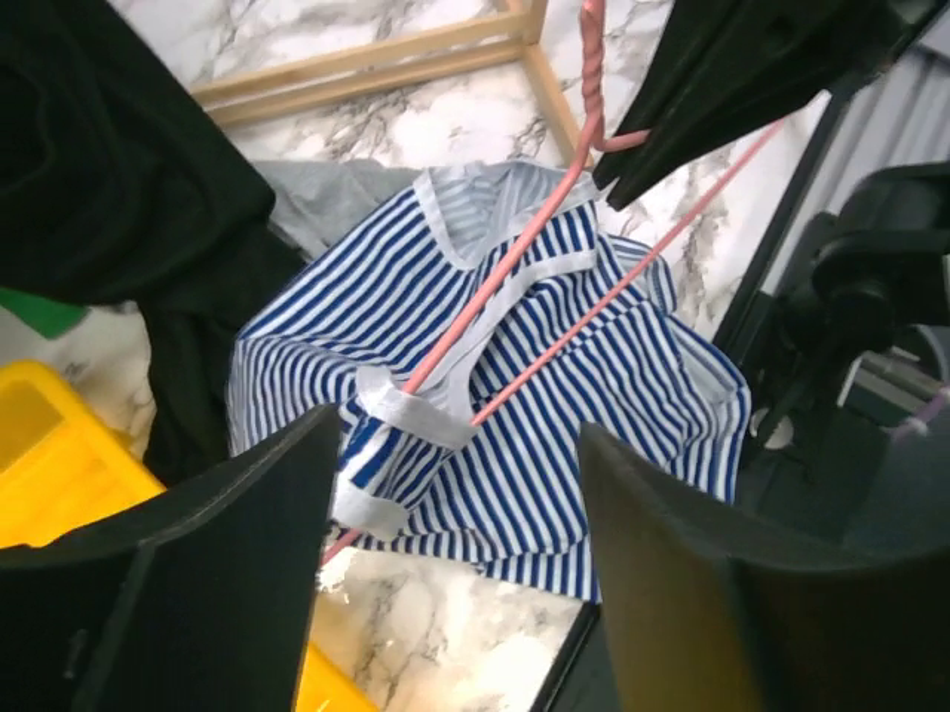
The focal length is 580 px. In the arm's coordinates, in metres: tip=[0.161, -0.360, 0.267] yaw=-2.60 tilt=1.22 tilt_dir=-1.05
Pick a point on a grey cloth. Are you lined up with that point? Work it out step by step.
Grey cloth: pixel (324, 196)
Spot straight below the gripper: (449, 513)
Gap right in the image ≈ -0.092 m
Gap up in the image ≈ 0.214 m
Image right, in the arm's axes = (cos(yaw), sin(yaw)) = (cos(-2.60), sin(-2.60)) = (-0.857, -0.516)
Image up, in the arm's axes = (-sin(yaw), cos(yaw)) = (0.516, -0.857)
Move = gap right × image right + gap up × image up = -0.092 × (-0.857, -0.516) + 0.214 × (0.516, -0.857) = (0.189, -0.136) m
Goal = tip + move = (0.161, -0.360) + (0.189, -0.136) = (0.350, -0.496) m
Distance to move = √(0.189² + (-0.136)²) = 0.233 m
Lined up (within 0.02 m)? 0.233 ≥ 0.02, so no
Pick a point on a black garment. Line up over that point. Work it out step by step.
Black garment: pixel (129, 200)
Spot straight below the gripper: (449, 513)
Gap right in the image ≈ -0.168 m
Gap up in the image ≈ 0.147 m
Image right, in the arm's axes = (cos(yaw), sin(yaw)) = (cos(-2.60), sin(-2.60)) = (-0.857, -0.516)
Image up, in the arm's axes = (-sin(yaw), cos(yaw)) = (0.516, -0.857)
Move = gap right × image right + gap up × image up = -0.168 × (-0.857, -0.516) + 0.147 × (0.516, -0.857) = (0.220, -0.039) m
Goal = tip + move = (0.161, -0.360) + (0.220, -0.039) = (0.381, -0.399) m
Distance to move = √(0.220² + (-0.039)²) = 0.223 m
Already lined up (within 0.02 m)? 0.223 ≥ 0.02, so no
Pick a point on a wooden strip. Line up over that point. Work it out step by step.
Wooden strip: pixel (463, 60)
Spot straight below the gripper: (449, 513)
Gap right in the image ≈ 0.006 m
Gap up in the image ≈ 0.364 m
Image right, in the arm's axes = (cos(yaw), sin(yaw)) = (cos(-2.60), sin(-2.60)) = (-0.857, -0.516)
Image up, in the arm's axes = (-sin(yaw), cos(yaw)) = (0.516, -0.857)
Move = gap right × image right + gap up × image up = 0.006 × (-0.857, -0.516) + 0.364 × (0.516, -0.857) = (0.183, -0.315) m
Goal = tip + move = (0.161, -0.360) + (0.183, -0.315) = (0.344, -0.675) m
Distance to move = √(0.183² + (-0.315)²) = 0.364 m
Already lined up (within 0.02 m)? 0.364 ≥ 0.02, so no
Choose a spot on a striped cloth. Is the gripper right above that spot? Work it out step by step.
Striped cloth: pixel (664, 407)
Spot straight below the gripper: (449, 513)
Gap right in the image ≈ 0.140 m
Gap up in the image ≈ 0.069 m
Image right, in the arm's axes = (cos(yaw), sin(yaw)) = (cos(-2.60), sin(-2.60)) = (-0.857, -0.516)
Image up, in the arm's axes = (-sin(yaw), cos(yaw)) = (0.516, -0.857)
Move = gap right × image right + gap up × image up = 0.140 × (-0.857, -0.516) + 0.069 × (0.516, -0.857) = (-0.084, -0.131) m
Goal = tip + move = (0.161, -0.360) + (-0.084, -0.131) = (0.077, -0.491) m
Distance to move = √((-0.084)² + (-0.131)²) = 0.156 m
Lined up (within 0.02 m)? 0.156 ≥ 0.02, so no
